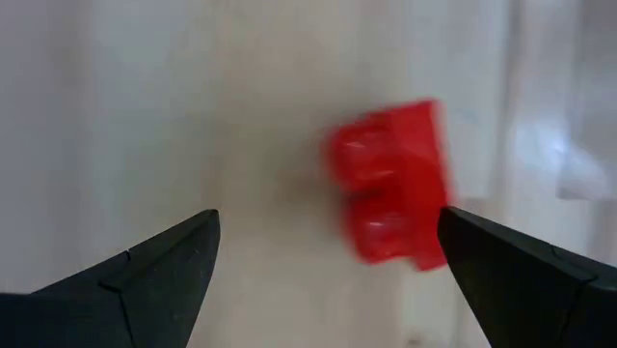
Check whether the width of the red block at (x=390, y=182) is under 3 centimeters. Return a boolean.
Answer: False
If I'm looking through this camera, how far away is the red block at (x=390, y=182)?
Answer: 11.9 centimeters
